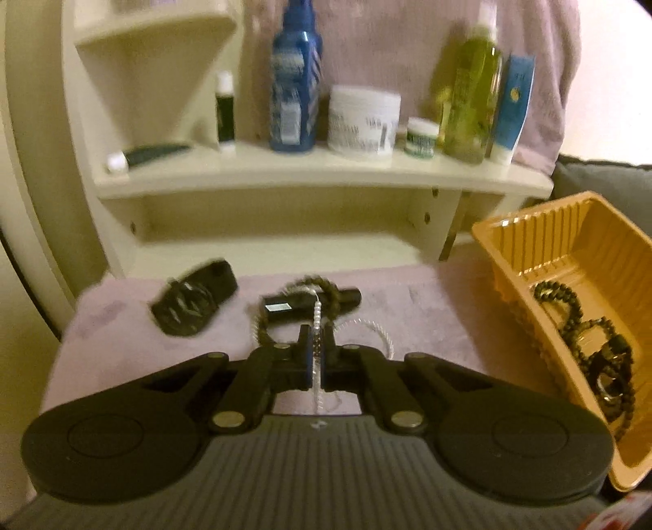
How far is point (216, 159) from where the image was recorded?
240mm

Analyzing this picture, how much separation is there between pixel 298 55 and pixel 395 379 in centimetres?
23.0

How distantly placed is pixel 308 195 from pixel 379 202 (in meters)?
0.089

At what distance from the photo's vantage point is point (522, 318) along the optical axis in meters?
0.225

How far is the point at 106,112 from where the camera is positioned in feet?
0.645

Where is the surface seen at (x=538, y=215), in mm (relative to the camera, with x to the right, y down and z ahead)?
(234, -47, 261)

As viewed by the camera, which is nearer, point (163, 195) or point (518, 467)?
point (518, 467)

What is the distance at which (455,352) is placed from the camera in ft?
0.705

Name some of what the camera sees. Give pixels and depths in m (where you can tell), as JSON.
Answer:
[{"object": "black watch", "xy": [191, 301], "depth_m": 0.207}, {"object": "cream shelf", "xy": [326, 179], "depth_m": 0.236}, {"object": "blue bottle", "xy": [293, 81], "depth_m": 0.212}, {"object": "black tube", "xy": [281, 306], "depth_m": 0.217}, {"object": "brown bead bracelet", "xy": [326, 285]}, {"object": "orange tray", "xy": [529, 228], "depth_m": 0.265}]

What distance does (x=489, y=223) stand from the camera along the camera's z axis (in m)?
0.265

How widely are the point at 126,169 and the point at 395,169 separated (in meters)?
0.231

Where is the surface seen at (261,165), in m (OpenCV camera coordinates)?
(-0.046, -0.074, 0.231)

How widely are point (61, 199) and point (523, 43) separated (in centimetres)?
60.6

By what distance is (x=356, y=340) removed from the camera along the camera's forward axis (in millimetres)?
220

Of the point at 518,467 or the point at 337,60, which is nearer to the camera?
the point at 518,467

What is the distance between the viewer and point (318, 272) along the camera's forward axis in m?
0.292

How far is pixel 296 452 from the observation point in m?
0.050

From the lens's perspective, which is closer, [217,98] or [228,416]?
[228,416]
